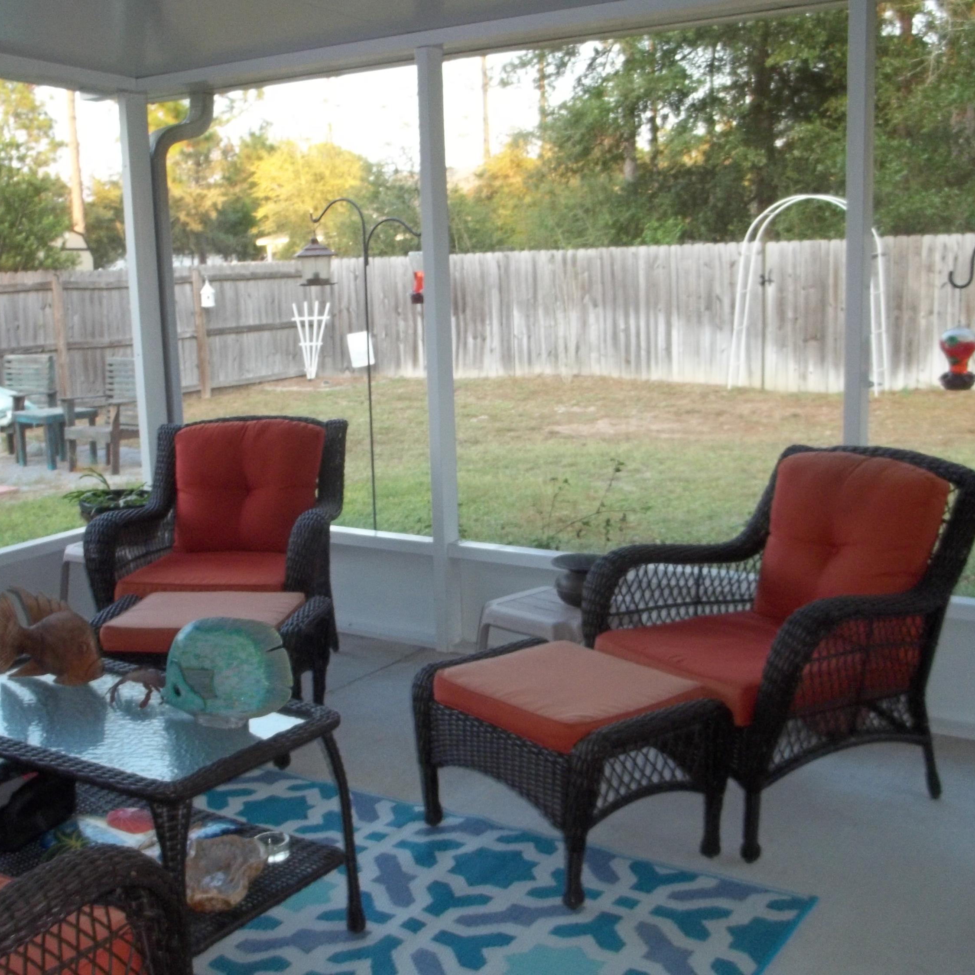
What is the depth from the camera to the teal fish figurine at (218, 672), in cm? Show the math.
Edge pixels: (165, 672), (291, 672)
Real size across the line of sight ≈ 27.3 cm
Size in pixels = 291 - 165 = 126 px
Focal length ≈ 1240 px
Distance = focal length * real size / size in pixels = 1240 * 27.3 / 126 = 268.7 cm
